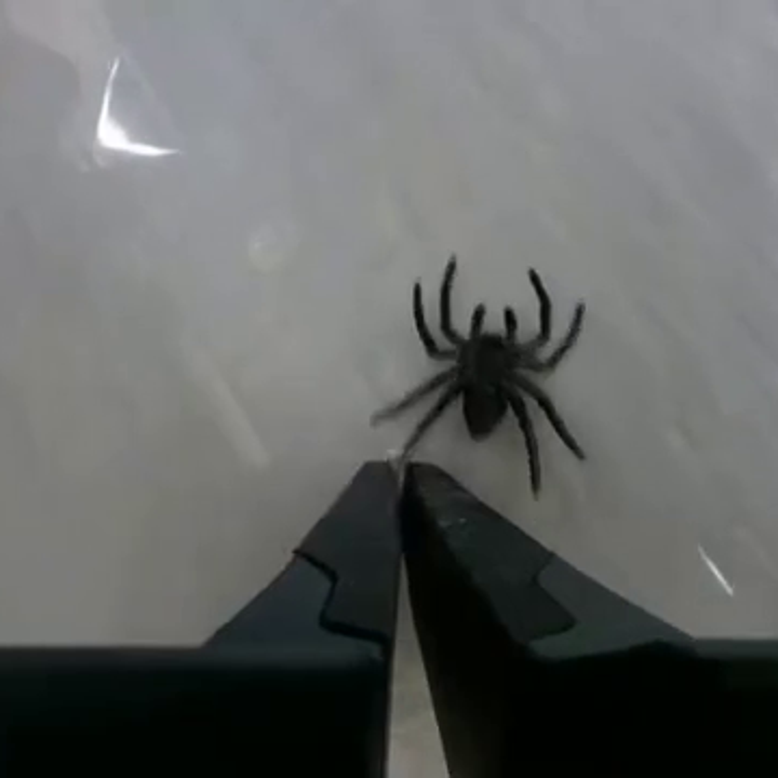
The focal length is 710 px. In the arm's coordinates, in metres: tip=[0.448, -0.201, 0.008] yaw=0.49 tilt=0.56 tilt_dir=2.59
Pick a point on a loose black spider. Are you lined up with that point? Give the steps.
Loose black spider: at (489, 372)
Going straight down, the gripper lands at: (415, 507)
Offset right in the image ≈ 0.012 m
Offset up in the image ≈ 0.020 m
Image right, in the arm's axes = (cos(yaw), sin(yaw)) = (cos(0.49), sin(0.49)) = (0.882, 0.471)
Image up, in the arm's axes = (-sin(yaw), cos(yaw)) = (-0.471, 0.882)
Move = offset right × image right + offset up × image up = 0.012 × (0.882, 0.471) + 0.020 × (-0.471, 0.882) = (0.001, 0.023) m
Target = tip + move = (0.448, -0.201) + (0.001, 0.023) = (0.449, -0.178) m
Distance to move = √(0.001² + 0.023²) = 0.023 m
Lined up (within 0.02 m)? 0.023 ≥ 0.02, so no
